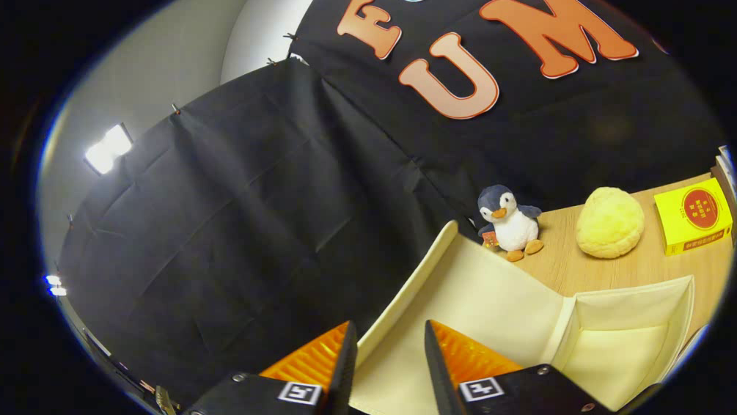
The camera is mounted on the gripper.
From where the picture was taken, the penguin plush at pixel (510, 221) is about 533 mm away.
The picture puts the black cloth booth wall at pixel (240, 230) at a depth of 748 mm.
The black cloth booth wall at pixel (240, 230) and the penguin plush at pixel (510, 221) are 833 mm apart.
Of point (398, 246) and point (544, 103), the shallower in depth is point (544, 103).
